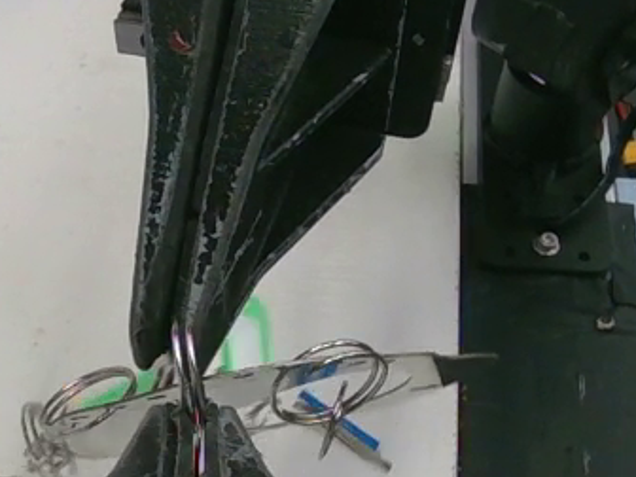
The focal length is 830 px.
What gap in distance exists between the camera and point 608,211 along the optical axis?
50.4cm

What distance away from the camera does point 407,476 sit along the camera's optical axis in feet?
1.351

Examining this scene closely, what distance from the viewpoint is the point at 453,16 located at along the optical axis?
0.581 feet

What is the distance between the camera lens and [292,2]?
0.138m

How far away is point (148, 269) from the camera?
0.450 feet

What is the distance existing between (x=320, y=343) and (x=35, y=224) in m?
0.194

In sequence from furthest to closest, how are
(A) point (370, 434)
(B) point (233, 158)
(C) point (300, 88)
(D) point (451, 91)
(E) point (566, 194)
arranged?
1. (D) point (451, 91)
2. (E) point (566, 194)
3. (A) point (370, 434)
4. (C) point (300, 88)
5. (B) point (233, 158)

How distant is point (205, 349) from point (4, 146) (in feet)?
1.440

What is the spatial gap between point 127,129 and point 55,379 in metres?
0.183

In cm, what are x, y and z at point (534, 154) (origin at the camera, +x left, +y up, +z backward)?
(-12.2, 4.7, -50.0)

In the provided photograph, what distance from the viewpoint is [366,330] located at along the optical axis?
460 millimetres

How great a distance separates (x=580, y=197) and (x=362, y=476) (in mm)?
211

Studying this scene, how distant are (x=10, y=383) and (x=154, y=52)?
0.348 metres

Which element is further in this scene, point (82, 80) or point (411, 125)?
point (82, 80)

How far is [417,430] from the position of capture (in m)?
0.426

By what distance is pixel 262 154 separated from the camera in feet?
0.495

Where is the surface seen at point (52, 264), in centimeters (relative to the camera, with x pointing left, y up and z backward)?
(16.1, -1.5, -48.1)

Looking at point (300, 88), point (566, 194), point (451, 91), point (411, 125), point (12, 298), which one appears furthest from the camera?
point (451, 91)

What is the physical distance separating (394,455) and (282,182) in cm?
28.1

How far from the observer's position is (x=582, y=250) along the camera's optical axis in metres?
0.486

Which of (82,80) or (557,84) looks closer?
(557,84)

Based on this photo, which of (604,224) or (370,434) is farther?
(604,224)

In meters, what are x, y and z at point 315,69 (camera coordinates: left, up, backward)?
(0.001, 0.033, -0.168)
